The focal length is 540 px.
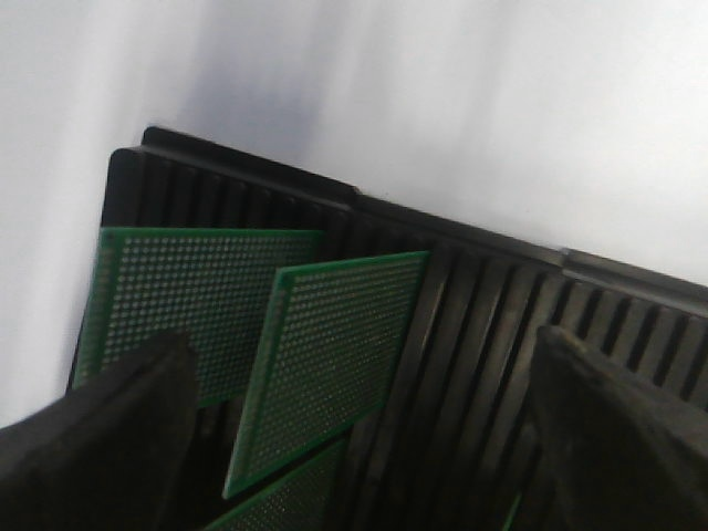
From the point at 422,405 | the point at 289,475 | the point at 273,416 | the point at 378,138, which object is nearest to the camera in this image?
the point at 273,416

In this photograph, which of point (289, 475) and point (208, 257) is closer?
point (208, 257)

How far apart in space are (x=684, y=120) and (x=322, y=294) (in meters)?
0.158

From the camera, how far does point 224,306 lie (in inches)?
6.20

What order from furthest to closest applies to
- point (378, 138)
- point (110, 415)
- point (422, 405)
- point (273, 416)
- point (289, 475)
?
point (378, 138) → point (422, 405) → point (289, 475) → point (273, 416) → point (110, 415)

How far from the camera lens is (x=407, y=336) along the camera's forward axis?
0.189 meters

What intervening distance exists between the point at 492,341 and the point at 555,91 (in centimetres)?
9.8

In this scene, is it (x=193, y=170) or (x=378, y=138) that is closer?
(x=193, y=170)

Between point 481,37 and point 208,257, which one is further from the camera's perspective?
point 481,37

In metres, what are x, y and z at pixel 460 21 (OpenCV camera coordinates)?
(0.040, -0.084, 0.209)

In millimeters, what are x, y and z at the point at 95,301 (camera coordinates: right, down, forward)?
(-59, 13, 126)

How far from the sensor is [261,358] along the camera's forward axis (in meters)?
0.125

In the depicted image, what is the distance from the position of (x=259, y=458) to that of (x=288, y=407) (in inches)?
0.54

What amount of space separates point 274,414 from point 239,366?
1.56 inches

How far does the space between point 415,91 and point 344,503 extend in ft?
0.516

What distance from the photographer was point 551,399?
0.280ft

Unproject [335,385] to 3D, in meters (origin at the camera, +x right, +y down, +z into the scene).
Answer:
(-0.006, 0.042, 0.159)

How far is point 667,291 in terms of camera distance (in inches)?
7.73

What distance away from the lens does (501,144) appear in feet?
0.693

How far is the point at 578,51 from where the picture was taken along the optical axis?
0.675 ft

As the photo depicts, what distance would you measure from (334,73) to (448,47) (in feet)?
0.147

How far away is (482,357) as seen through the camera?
0.615ft

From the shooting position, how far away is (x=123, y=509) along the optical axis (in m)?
0.066
